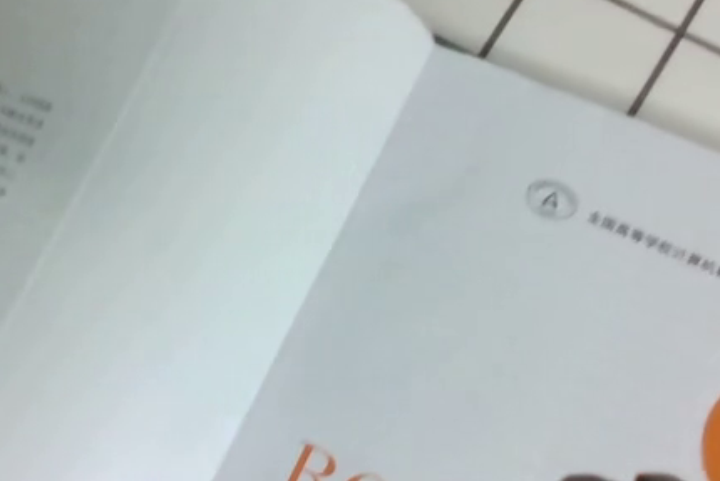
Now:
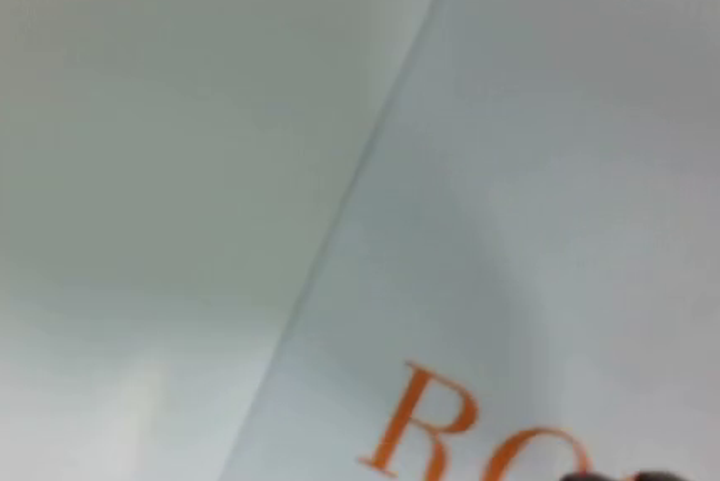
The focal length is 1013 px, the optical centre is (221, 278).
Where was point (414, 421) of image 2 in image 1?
[305, 470]
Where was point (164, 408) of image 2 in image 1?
[170, 460]
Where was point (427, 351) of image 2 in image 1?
[313, 432]
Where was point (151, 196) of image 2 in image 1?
[173, 346]
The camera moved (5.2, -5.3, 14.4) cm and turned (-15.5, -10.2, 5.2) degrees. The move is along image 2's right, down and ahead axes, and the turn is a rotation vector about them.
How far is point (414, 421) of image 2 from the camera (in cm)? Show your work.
Same point in image 1: (305, 470)
Lens distortion: small
Corrected for the turn = (305, 470) rotated by (15.5, 10.2, -5.2) degrees = (495, 178)
Disparity in y = 178 - 421 = -243 px
Pixels from centre = 178 - 278 = -100 px
Depth = (focal length × move down - pixels from centre × move ahead) / disparity = (1013 × (-5.3) - (-100) × 14.4) / (-243) = (-5368.9 - (-1440)) / (-243) = -3928.9 / (-243) = 16.2 cm
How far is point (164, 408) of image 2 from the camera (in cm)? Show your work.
Same point in image 1: (170, 460)
Lens distortion: small
Corrected for the turn = (170, 460) rotated by (15.5, 10.2, -5.2) degrees = (356, 179)
Disparity in y = 179 - 408 = -229 px
Pixels from centre = 179 - 278 = -99 px
Depth = (focal length × move down - pixels from centre × move ahead) / disparity = (1013 × (-5.3) - (-99) × 14.4) / (-229) = (-5368.9 - (-1425.6)) / (-229) = -3943.3 / (-229) = 17.2 cm
